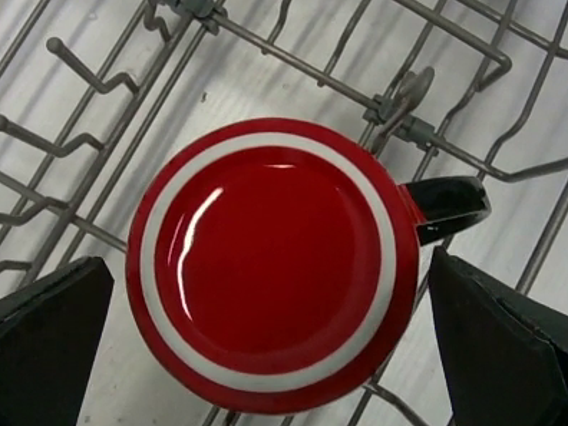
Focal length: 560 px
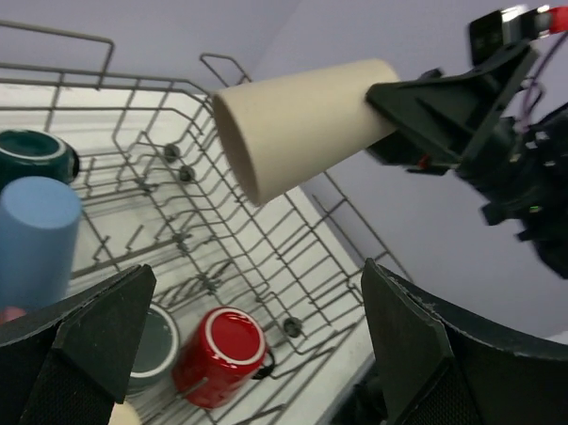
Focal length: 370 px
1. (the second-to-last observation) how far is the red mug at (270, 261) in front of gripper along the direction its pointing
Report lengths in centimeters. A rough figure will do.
1 cm
